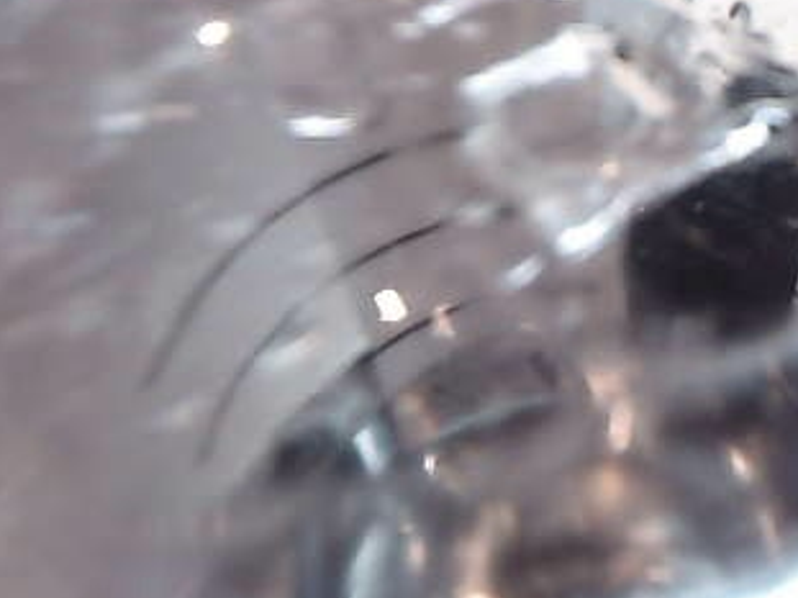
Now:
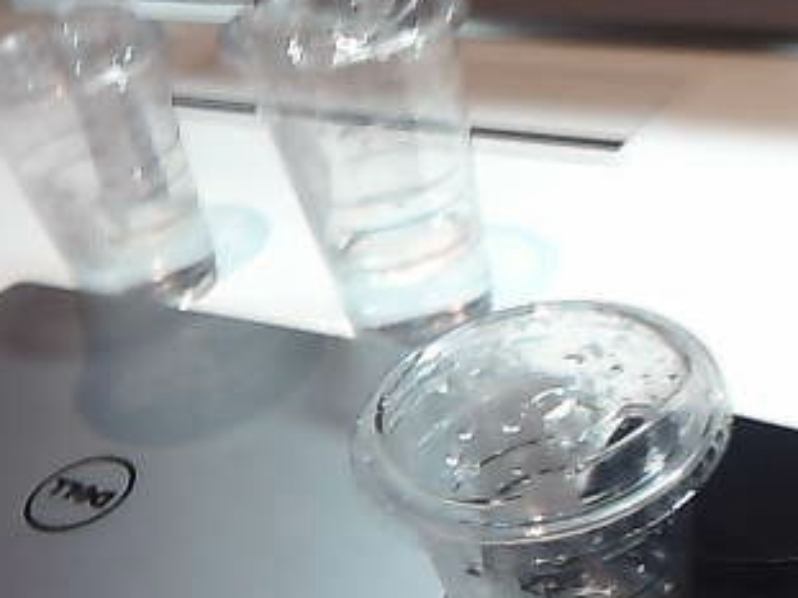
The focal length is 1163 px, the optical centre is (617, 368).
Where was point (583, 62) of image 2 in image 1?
out of view
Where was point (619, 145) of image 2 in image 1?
out of view
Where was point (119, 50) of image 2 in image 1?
out of view
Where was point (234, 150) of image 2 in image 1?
out of view
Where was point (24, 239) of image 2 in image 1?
out of view
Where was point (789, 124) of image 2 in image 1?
out of view
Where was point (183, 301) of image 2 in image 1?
out of view
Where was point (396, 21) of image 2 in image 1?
out of view
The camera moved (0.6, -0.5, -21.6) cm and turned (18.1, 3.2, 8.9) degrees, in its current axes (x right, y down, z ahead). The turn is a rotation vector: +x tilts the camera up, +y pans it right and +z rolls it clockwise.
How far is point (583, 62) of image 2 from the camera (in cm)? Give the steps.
Same point in image 1: out of view, so can't triangulate
Depth ≈ 77.8 cm
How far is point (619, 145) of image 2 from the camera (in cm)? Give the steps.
Same point in image 1: out of view, so can't triangulate
Depth ≈ 67.3 cm
